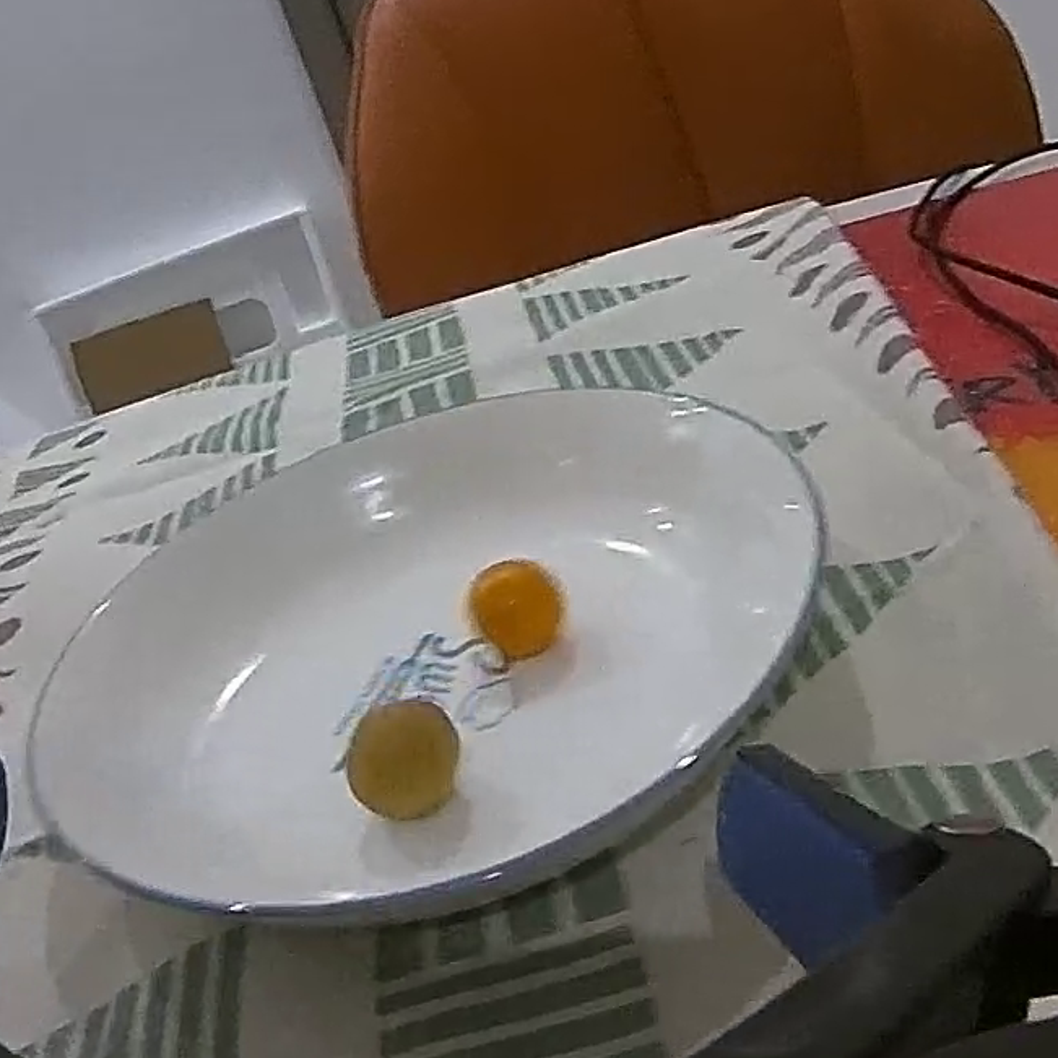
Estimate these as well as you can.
### How wide must the gripper open to fit around the duller yellow fruit seen at (403, 761) (cm)?
Maybe 3 cm.

### Which lies at the greater depth: the duller yellow fruit seen at (403, 761) or the small orange fruit seen at (517, 607)?
The small orange fruit sits farther back.

### How far from the camera would you say the white plate is (cm)?
32 cm.

